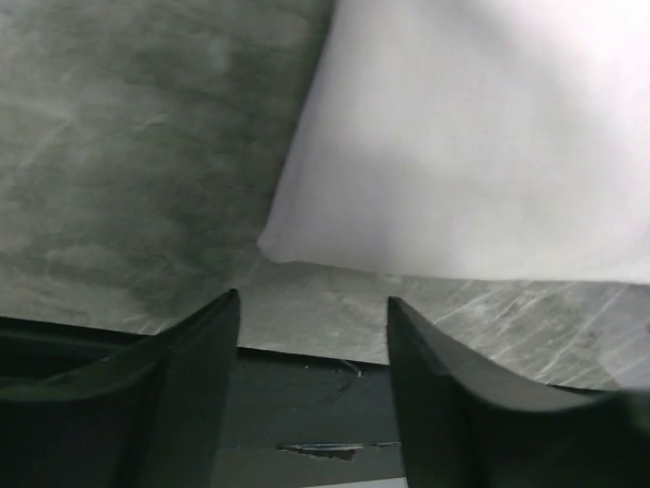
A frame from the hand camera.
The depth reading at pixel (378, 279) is 178 millimetres.
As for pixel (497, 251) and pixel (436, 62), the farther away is pixel (497, 251).
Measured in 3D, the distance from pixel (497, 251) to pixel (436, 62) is 75 millimetres.
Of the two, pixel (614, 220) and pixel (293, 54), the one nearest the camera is pixel (293, 54).
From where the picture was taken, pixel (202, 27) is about 100 millimetres away.
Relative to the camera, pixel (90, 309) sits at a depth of 143 millimetres.
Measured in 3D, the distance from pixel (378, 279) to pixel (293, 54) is 97 millimetres.
